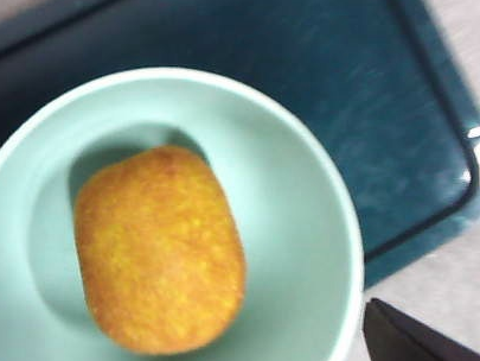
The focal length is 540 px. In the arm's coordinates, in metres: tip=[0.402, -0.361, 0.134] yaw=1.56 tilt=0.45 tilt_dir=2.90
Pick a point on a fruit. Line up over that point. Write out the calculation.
Fruit: at (160, 251)
Going straight down, the gripper lands at: (153, 290)
Offset right in the picture ≈ 0.003 m
Offset up in the picture ≈ 0.013 m
Picture right, in the arm's axes = (cos(yaw), sin(yaw)) = (cos(1.56), sin(1.56)) = (0.011, 1.000)
Picture up, in the arm's axes = (-sin(yaw), cos(yaw)) = (-1.000, 0.011)
Move = offset right × picture right + offset up × picture up = 0.003 × (0.011, 1.000) + 0.013 × (-1.000, 0.011) = (-0.013, 0.003) m
New position = tip + move = (0.402, -0.361) + (-0.013, 0.003) = (0.389, -0.358) m
Length of the move = √((-0.013)² + 0.003²) = 0.013 m
Lined up before moving (within 0.02 m)? 0.013 < 0.02, so yes
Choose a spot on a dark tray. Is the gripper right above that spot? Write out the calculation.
Dark tray: at (294, 1)
Going straight down, the gripper lands at: (153, 290)
Offset right in the picture ≈ 0.064 m
Offset up in the picture ≈ 0.116 m
Picture right, in the arm's axes = (cos(yaw), sin(yaw)) = (cos(1.56), sin(1.56)) = (0.011, 1.000)
Picture up, in the arm's axes = (-sin(yaw), cos(yaw)) = (-1.000, 0.011)
Move = offset right × picture right + offset up × picture up = 0.064 × (0.011, 1.000) + 0.116 × (-1.000, 0.011) = (-0.115, 0.065) m
New position = tip + move = (0.402, -0.361) + (-0.115, 0.065) = (0.287, -0.296) m
Length of the move = √((-0.115)² + 0.065²) = 0.132 m
Lined up (within 0.02 m)? 0.132 ≥ 0.02, so no
